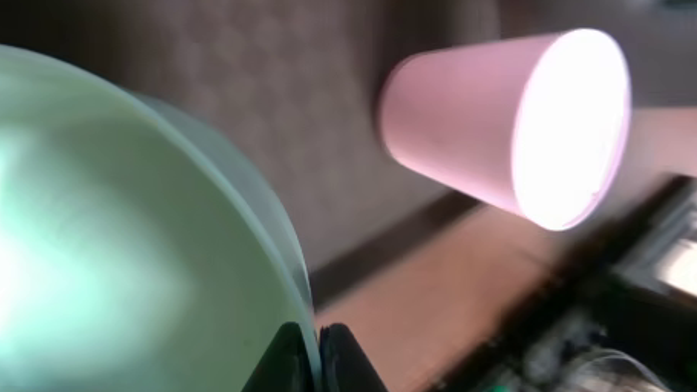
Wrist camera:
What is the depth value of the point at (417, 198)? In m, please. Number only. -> 0.275
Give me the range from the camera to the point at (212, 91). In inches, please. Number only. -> 7.4
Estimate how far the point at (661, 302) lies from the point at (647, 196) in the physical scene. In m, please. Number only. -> 0.141
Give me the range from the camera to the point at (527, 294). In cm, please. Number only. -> 37.2
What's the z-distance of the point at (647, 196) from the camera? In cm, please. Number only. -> 47.2
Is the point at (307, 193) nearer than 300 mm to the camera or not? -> yes
